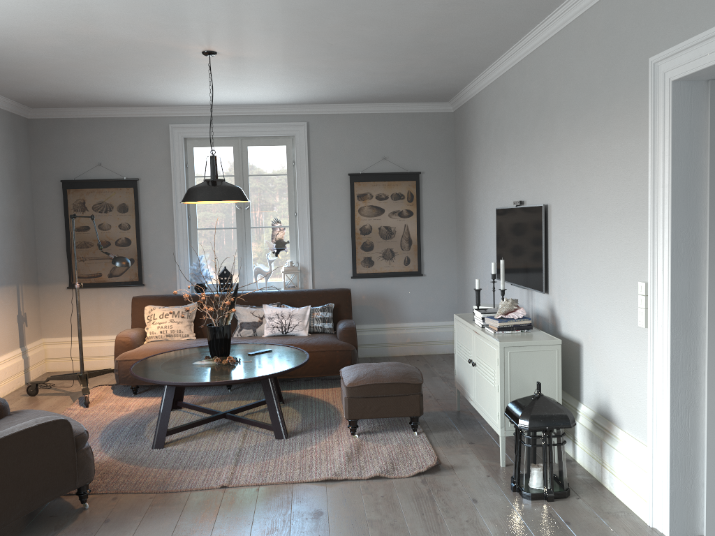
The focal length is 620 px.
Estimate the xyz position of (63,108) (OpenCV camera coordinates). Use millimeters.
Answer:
(-3009, -1590, 6331)

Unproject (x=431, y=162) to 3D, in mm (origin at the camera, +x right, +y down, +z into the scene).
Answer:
(803, -1109, 6749)

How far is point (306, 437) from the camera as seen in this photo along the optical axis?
427 cm

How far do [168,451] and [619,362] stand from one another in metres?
2.85

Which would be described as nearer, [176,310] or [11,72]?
[11,72]

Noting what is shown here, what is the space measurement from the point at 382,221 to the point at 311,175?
0.92m

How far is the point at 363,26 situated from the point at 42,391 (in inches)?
172

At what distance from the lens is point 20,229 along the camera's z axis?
615 cm

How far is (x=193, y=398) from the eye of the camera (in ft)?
17.5

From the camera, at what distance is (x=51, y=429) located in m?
3.08

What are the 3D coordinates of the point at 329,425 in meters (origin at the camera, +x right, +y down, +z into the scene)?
(-0.21, 1.18, 4.53)

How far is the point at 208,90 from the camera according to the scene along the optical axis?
5.71 meters

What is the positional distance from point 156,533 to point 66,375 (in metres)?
3.07

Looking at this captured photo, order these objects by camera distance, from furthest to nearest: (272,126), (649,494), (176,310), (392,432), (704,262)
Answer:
(272,126), (176,310), (392,432), (649,494), (704,262)

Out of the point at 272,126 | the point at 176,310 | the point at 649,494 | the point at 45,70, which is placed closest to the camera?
the point at 649,494

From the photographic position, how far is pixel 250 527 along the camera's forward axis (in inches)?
120

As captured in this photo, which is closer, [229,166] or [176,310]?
[176,310]

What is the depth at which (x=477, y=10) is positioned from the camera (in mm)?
3726

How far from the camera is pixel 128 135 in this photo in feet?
21.3

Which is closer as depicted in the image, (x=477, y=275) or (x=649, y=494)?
(x=649, y=494)

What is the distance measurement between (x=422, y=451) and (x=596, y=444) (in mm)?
1058

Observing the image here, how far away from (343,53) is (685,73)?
2585mm

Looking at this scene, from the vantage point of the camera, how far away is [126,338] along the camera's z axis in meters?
5.50
